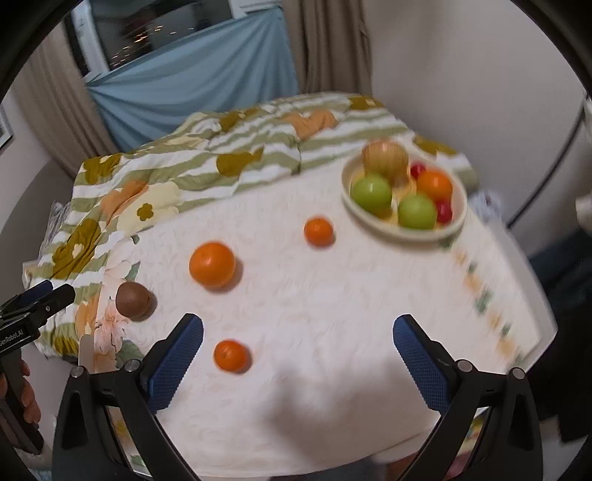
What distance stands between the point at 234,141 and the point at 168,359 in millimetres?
969

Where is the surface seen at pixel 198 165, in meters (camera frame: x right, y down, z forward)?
(-0.358, -0.318, 0.731)

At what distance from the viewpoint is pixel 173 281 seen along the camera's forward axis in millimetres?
292

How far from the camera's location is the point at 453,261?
248 mm

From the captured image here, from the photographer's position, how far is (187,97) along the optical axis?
3.509 feet

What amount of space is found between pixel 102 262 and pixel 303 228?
77.4cm

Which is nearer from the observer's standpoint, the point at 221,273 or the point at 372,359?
the point at 372,359

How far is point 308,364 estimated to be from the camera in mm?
213

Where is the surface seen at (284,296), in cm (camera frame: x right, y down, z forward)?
(-1.4, 5.1, 25.9)

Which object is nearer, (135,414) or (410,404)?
(135,414)

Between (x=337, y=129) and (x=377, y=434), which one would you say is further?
(x=337, y=129)

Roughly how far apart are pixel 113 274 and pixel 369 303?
42.6 cm

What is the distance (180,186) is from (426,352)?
80.1 centimetres

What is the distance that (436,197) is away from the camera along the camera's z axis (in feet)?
0.886

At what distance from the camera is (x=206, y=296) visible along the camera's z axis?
272 mm

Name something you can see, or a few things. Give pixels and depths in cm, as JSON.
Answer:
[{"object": "small orange", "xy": [231, 356], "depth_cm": 20.1}, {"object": "kiwi", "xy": [132, 300], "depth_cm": 24.4}, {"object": "table", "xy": [333, 315], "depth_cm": 23.9}, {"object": "cream bowl", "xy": [459, 218], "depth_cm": 24.5}]

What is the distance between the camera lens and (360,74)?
3.326 feet

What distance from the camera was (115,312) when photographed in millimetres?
274
